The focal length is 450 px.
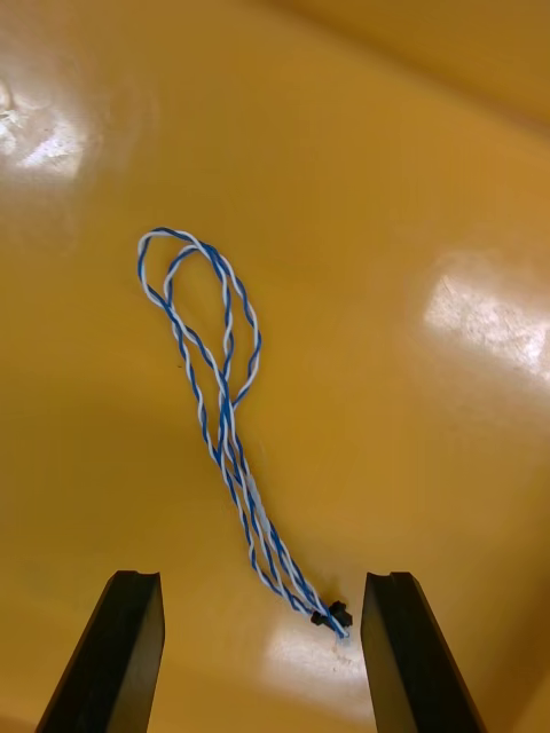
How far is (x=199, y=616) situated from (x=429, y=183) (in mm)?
170

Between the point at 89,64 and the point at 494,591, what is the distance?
0.223 m

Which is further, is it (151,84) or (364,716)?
(364,716)

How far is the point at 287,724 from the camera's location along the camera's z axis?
0.586 ft

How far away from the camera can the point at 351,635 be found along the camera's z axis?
0.170m

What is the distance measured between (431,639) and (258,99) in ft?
0.470

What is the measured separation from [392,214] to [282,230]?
0.035 m

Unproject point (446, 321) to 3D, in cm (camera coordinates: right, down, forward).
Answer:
(5.9, -1.5, 14.7)

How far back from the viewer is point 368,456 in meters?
0.156

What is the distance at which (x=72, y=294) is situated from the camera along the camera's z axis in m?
0.144

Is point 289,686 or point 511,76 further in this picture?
point 289,686

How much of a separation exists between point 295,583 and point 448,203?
138mm

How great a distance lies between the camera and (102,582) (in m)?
0.164

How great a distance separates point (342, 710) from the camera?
0.583 ft

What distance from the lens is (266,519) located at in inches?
6.21

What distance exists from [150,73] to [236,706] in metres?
0.226

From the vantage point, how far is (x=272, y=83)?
13.2 cm

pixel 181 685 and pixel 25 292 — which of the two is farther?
pixel 181 685

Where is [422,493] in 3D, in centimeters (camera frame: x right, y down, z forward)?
(5.5, 4.5, 15.9)

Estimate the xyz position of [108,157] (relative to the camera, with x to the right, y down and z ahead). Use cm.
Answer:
(-4.7, -6.3, 13.6)

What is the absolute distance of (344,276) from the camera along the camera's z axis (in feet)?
0.471
